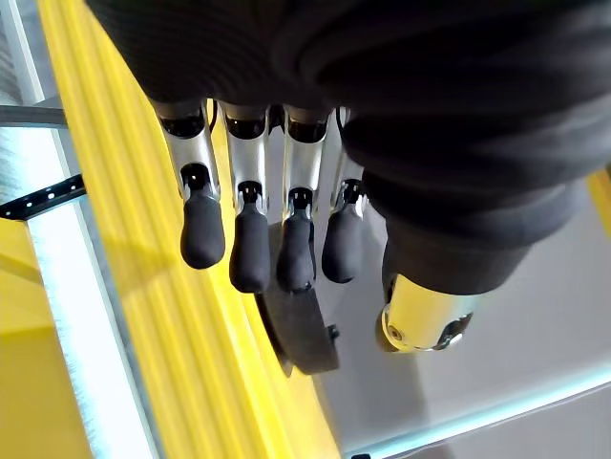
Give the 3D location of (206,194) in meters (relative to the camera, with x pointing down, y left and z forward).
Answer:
(-0.016, 0.040, 0.108)

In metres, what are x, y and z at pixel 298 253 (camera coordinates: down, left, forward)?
(0.008, 0.008, 0.144)

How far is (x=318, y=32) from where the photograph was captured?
4.5 centimetres

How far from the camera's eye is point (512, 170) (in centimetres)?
5.2

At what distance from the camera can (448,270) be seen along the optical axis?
151 millimetres

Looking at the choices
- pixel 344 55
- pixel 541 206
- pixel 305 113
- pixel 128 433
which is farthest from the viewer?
pixel 128 433

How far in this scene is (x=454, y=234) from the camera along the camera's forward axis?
7.9 cm

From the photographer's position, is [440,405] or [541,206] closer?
[541,206]

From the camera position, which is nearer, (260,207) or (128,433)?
(260,207)

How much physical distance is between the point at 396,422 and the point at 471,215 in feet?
3.080

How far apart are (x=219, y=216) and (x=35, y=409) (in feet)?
2.094

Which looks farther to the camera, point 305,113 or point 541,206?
point 305,113

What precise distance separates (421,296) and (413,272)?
28 mm

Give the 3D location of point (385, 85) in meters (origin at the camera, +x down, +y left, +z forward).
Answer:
(-0.025, -0.012, 0.048)

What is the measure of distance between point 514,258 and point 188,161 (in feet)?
0.495

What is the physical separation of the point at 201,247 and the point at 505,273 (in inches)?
5.81

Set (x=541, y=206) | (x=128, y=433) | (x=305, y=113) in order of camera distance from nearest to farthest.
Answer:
(x=541, y=206) → (x=305, y=113) → (x=128, y=433)

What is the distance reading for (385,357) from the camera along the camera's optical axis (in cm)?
83.5

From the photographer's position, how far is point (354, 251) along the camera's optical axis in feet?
0.483

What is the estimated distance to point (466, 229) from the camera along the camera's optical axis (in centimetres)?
7.7

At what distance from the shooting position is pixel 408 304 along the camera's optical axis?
0.666 ft

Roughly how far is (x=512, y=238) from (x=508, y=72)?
1.94 inches

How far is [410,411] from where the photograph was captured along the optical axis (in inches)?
32.40
